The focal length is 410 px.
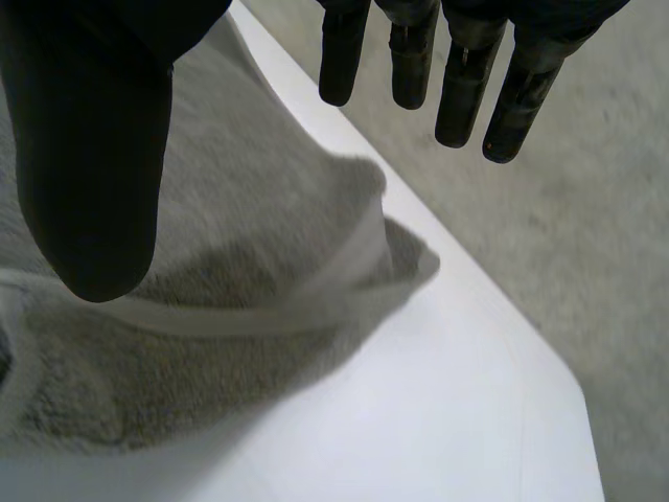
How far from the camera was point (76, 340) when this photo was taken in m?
0.172

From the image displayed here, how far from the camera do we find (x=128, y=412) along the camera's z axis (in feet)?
0.552

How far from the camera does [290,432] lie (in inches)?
8.26

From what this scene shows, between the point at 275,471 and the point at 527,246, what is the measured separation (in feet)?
1.821

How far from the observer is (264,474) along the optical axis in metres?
0.187

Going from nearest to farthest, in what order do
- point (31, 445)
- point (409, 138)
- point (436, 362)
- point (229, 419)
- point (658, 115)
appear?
point (31, 445)
point (229, 419)
point (436, 362)
point (658, 115)
point (409, 138)

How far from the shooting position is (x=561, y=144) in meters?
0.575

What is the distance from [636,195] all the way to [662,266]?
10.5 centimetres

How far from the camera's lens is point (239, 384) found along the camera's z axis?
0.210m

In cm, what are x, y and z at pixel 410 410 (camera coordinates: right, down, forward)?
(5.6, 11.4, 28.8)

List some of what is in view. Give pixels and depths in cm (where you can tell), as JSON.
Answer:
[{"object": "desk", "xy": [450, 418], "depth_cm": 31.6}, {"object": "towel", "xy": [209, 241]}]

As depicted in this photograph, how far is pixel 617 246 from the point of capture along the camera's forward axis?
0.575 metres

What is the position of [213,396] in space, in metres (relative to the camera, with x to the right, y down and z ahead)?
(-0.056, 0.071, 0.196)

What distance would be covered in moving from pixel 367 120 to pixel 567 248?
36.7cm

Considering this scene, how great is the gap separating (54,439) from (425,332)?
300mm

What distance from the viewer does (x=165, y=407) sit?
0.179 meters

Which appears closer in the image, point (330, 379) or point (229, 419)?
point (229, 419)

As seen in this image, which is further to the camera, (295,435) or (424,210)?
(424,210)
